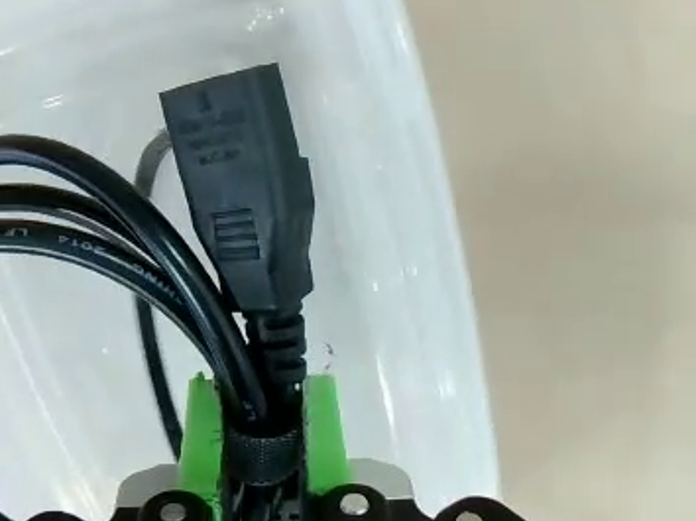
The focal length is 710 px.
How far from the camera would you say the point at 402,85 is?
0.419ft

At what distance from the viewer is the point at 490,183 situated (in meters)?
0.253

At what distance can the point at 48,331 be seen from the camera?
264mm

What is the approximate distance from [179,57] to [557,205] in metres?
0.144

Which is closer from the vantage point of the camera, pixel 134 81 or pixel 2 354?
pixel 134 81

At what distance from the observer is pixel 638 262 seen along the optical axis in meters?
0.267

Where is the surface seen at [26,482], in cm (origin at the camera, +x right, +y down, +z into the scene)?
(-13.9, 9.9, 28.1)

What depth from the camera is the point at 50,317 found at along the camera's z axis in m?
0.261

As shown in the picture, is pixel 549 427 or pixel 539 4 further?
pixel 549 427

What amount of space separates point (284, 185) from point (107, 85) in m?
0.132

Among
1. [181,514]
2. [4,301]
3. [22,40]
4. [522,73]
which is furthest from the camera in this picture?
[4,301]

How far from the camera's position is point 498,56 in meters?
0.233

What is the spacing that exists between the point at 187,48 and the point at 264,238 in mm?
121

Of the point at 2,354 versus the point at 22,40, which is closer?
the point at 22,40

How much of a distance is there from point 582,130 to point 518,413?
0.123 m

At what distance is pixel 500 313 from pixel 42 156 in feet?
0.634

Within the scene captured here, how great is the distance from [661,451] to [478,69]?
0.660ft

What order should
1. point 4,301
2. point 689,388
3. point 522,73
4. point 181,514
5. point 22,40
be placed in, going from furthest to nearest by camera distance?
1. point 689,388
2. point 4,301
3. point 522,73
4. point 22,40
5. point 181,514

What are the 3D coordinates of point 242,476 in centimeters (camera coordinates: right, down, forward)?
(-2.0, 4.3, 13.6)

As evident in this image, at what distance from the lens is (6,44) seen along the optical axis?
212 mm

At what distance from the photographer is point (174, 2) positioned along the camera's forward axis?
214mm

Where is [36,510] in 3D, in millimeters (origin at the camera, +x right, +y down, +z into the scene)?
(-137, 114, 285)

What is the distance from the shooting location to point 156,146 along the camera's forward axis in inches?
9.12
